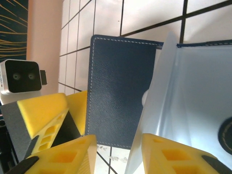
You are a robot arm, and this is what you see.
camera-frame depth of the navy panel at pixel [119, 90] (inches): 5.0
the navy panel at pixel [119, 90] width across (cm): 4.9
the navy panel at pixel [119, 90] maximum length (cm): 9.9
